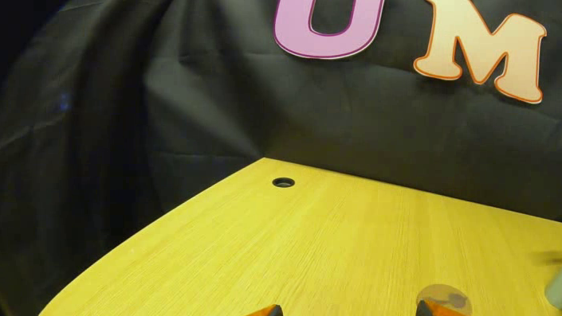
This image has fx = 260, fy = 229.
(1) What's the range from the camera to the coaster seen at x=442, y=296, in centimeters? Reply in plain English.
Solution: The camera sees the coaster seen at x=442, y=296 at a depth of 23.5 centimeters.
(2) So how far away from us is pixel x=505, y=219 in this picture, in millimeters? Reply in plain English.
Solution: Pixel x=505, y=219 appears at a camera distance of 424 millimeters.
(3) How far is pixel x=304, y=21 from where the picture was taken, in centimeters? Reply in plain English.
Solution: The z-distance from the camera to pixel x=304, y=21 is 55.5 centimeters.
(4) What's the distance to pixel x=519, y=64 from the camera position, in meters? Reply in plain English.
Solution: The depth of pixel x=519, y=64 is 0.364 meters.
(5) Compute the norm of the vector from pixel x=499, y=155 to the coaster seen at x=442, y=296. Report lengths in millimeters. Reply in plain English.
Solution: The Euclidean distance from pixel x=499, y=155 to the coaster seen at x=442, y=296 measures 448 millimeters.
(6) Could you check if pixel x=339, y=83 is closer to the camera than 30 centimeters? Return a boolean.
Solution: False
